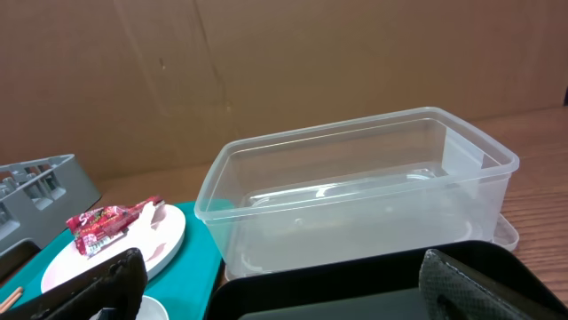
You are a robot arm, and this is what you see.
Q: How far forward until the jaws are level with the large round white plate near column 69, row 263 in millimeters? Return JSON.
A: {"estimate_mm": 231}
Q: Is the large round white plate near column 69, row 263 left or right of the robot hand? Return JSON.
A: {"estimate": "left"}
